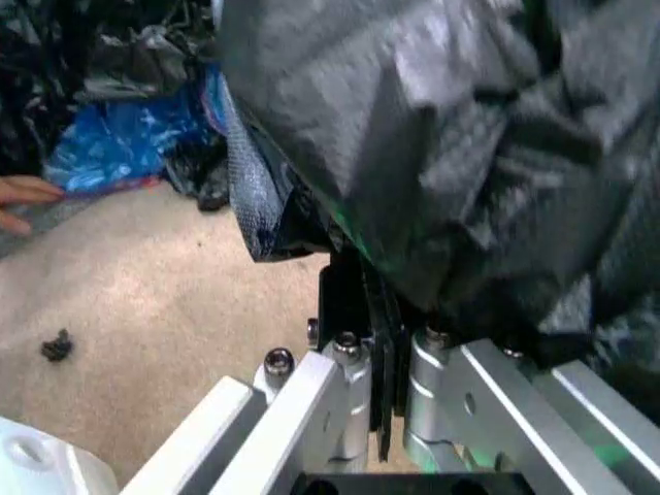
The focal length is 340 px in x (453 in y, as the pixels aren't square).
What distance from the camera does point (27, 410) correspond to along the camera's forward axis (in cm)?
46.0

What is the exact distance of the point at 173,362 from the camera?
0.481m

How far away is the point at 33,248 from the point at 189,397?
0.421 meters

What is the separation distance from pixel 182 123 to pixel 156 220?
144mm

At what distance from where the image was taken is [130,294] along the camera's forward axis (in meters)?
0.546

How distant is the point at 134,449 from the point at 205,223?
0.972 feet

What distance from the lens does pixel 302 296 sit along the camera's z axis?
53.1 cm

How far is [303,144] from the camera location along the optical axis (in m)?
0.084

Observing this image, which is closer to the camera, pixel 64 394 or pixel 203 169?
pixel 64 394

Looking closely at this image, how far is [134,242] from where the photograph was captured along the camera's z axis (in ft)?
1.967

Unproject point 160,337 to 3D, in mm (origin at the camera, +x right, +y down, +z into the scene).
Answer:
(-252, 100, 503)

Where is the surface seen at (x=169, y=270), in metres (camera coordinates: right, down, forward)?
(-0.266, 0.027, 0.563)

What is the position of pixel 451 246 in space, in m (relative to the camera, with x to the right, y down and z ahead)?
(0.031, 0.000, 0.083)

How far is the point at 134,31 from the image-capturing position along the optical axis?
1.769 feet

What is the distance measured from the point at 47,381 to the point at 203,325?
0.228 metres

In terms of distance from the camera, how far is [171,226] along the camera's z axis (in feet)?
2.007

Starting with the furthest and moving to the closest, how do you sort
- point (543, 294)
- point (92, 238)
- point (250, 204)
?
1. point (92, 238)
2. point (250, 204)
3. point (543, 294)

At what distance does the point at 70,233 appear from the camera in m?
0.626

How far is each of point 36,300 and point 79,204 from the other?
171 mm

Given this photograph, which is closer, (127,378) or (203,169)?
(127,378)

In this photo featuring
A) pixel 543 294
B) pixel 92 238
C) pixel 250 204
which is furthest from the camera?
pixel 92 238

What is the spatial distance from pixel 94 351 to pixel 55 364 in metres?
0.058

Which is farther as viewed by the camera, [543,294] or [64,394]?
[64,394]
